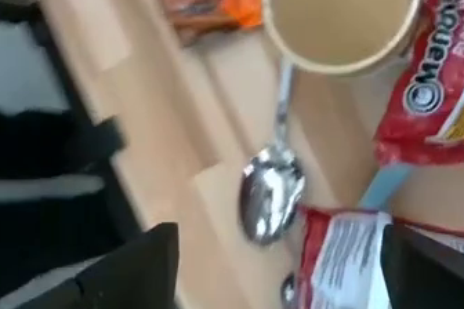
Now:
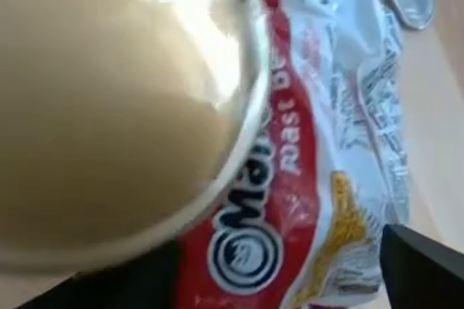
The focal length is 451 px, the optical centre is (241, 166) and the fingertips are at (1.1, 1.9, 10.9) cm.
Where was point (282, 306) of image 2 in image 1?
[442, 130]
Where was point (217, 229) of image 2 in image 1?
[412, 82]
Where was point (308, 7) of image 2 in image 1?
out of view
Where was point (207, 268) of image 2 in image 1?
[402, 99]
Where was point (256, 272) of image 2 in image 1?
[426, 105]
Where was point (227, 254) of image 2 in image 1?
[413, 94]
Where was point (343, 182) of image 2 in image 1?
out of view
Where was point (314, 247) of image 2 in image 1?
[463, 97]
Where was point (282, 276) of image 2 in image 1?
[441, 110]
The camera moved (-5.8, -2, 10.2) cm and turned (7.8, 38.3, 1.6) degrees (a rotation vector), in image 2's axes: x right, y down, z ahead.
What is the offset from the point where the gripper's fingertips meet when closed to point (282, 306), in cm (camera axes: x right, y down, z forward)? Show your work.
Match in image 1: (442, 130)
Lens distortion: small
Corrected for the turn = (442, 130) rotated by (-7.8, -38.3, -1.6) degrees = (126, 193)
Shift in x = 126 - 282 = -156 px
Pixels from centre = 126 - 241 = -115 px
Depth = (focal length · move right - pixels from centre · move ahead) / shift = (451 · (-5.8) - (-115) · 10.2) / (-156) = (-2615.8 - (-1173)) / (-156) = -1442.8 / (-156) = 9.2 cm
Right of the camera = (x - centre x) · depth / focal length = (282 - 241) · 9.2 / 451 = 0.8 cm
Down from the camera = (y - centre y) · depth / focal length = (306 - 166) · 9.2 / 451 = 2.9 cm
From the fingertips = (right, down, depth) - fingertips = (0.8, 2.9, 9.2) - (1.1, 1.9, 10.9) = (-0.3, 1.0, -1.7) cm
Between the fingers? yes
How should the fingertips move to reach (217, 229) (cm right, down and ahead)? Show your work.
Match in image 1: (412, 82)
Lens distortion: small
Corrected for the turn = (412, 82) rotated by (-7.8, -38.3, -1.6) degrees = (96, 147)
Shift in x = 96 - 217 = -121 px
Pixels from centre = 96 - 241 = -145 px
Depth = (focal length · move right - pixels from centre · move ahead) / shift = (451 · (-5.8) - (-145) · 10.2) / (-121) = (-2615.8 - (-1479)) / (-121) = -1136.8 / (-121) = 9.4 cm
Right of the camera = (x - centre x) · depth / focal length = (217 - 241) · 9.4 / 451 = -0.5 cm
Down from the camera = (y - centre y) · depth / focal length = (229 - 166) · 9.4 / 451 = 1.3 cm
From the fingertips = (right, down, depth) - fingertips = (-0.5, 1.3, 9.4) - (1.1, 1.9, 10.9) = (-1.6, -0.6, -1.5) cm
Between the fingers? maybe
